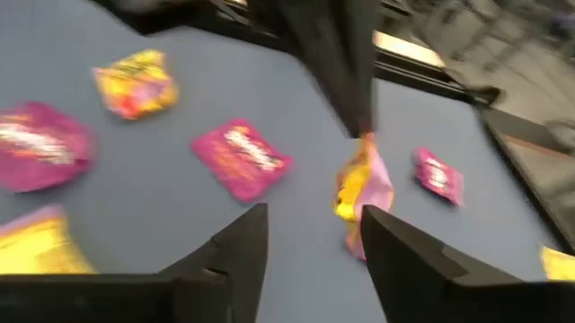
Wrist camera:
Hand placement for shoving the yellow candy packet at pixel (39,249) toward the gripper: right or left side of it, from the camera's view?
left
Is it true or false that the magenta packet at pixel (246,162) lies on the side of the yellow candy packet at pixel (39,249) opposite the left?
true
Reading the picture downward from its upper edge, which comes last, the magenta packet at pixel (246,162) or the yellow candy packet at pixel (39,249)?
the yellow candy packet
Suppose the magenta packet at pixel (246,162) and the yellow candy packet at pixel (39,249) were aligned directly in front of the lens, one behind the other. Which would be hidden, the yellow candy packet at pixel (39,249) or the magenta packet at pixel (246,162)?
the magenta packet
